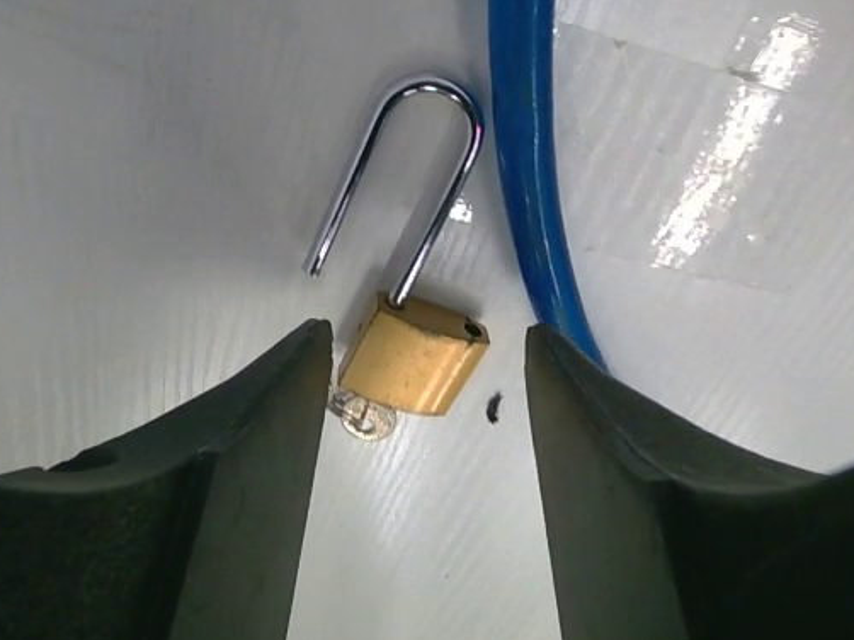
**Measure how far the small brass padlock located at x=415, y=353 is from the gripper's fingertips. In cm, please. Digits only.**
1.0

